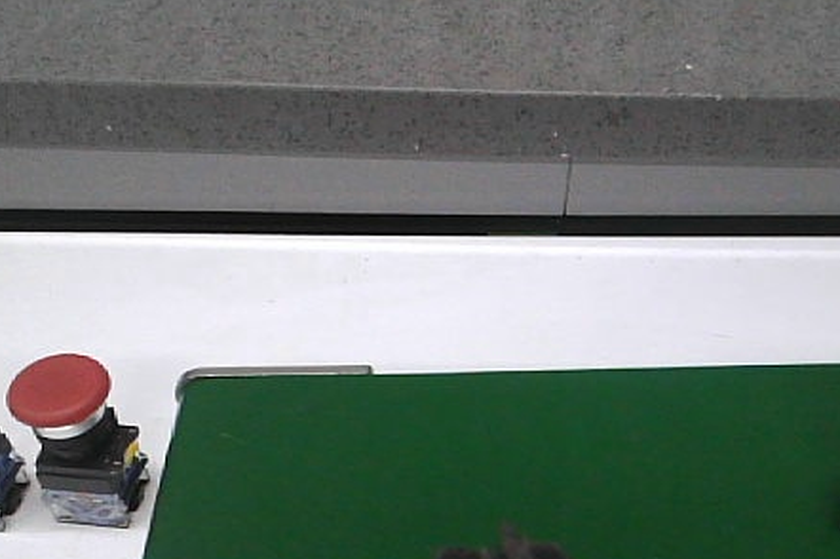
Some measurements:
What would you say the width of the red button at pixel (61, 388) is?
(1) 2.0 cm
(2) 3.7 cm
(2)
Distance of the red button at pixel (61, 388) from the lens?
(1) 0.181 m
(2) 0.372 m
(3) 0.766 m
(2)
